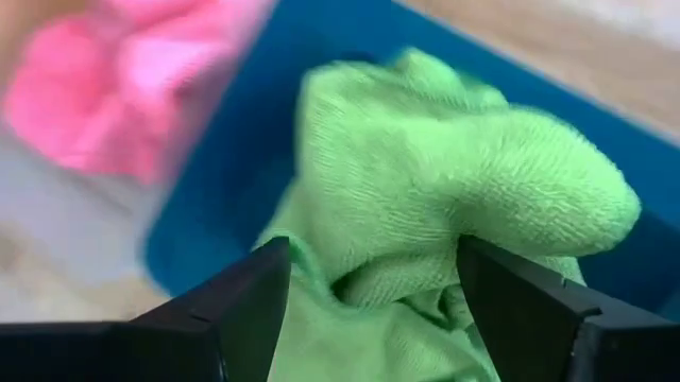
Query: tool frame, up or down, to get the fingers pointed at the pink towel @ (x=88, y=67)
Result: up
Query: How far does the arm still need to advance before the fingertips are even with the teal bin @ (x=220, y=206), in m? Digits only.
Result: 0.119
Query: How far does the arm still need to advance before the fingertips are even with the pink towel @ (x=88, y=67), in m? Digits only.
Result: 0.161
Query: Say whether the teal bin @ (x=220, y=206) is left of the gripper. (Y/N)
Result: Y
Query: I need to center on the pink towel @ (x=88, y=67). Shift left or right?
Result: left
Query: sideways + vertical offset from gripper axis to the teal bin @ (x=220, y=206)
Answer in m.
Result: left: 0.096 / down: 0.036
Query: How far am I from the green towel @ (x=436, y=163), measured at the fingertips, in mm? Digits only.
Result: 33
